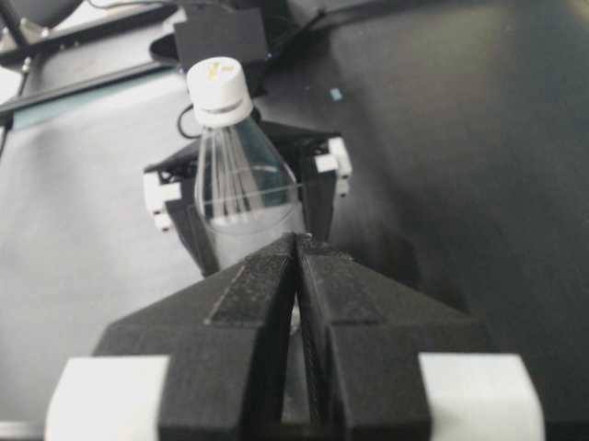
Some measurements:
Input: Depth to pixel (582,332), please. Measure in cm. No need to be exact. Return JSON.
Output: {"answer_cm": 40}
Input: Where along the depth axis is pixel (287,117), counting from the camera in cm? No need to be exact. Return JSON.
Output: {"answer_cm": 64}
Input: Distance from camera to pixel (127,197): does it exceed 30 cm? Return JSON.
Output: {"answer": true}
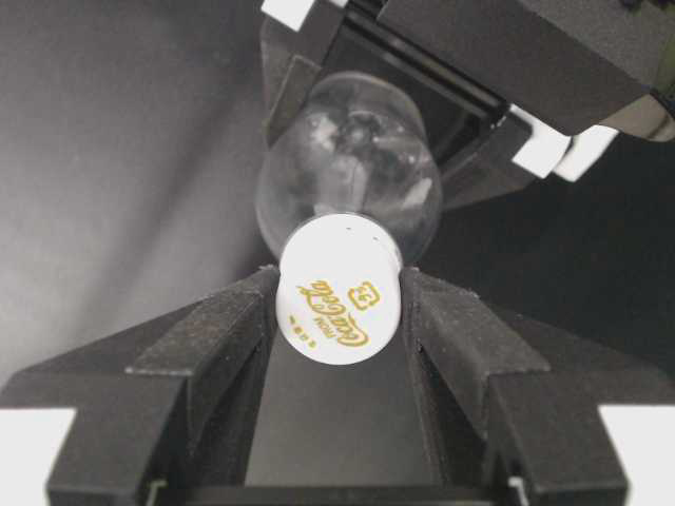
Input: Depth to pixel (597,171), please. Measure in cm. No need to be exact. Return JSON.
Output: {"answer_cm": 35}
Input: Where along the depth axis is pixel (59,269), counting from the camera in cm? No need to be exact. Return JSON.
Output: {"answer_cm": 38}
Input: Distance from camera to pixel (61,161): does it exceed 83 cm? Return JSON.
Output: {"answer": false}
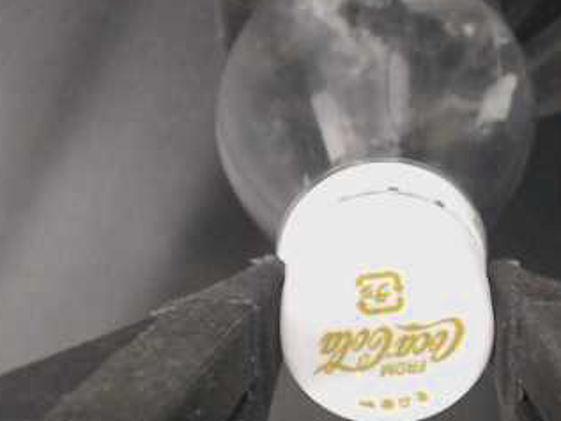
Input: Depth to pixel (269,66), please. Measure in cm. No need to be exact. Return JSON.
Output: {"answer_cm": 21}
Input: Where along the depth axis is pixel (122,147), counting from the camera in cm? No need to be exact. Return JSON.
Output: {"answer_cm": 36}
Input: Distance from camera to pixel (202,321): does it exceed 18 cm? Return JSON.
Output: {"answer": false}
